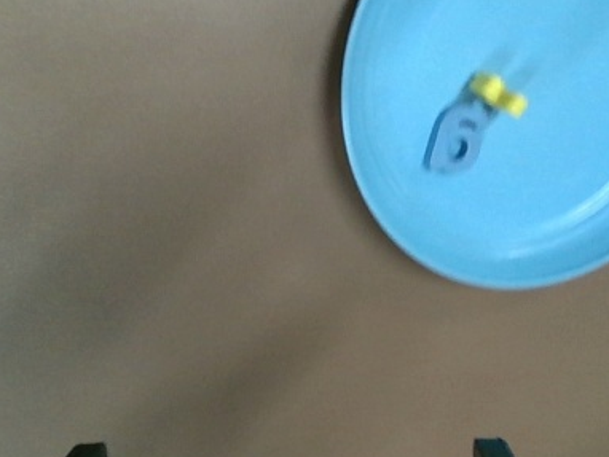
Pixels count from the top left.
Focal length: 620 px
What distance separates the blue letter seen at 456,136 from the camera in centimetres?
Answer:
It's 28.7 centimeters away.
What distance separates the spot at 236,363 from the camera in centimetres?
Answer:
It's 32.0 centimeters away.
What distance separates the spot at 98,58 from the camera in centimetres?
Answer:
It's 25.5 centimeters away.
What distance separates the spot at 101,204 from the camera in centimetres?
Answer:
It's 27.7 centimeters away.
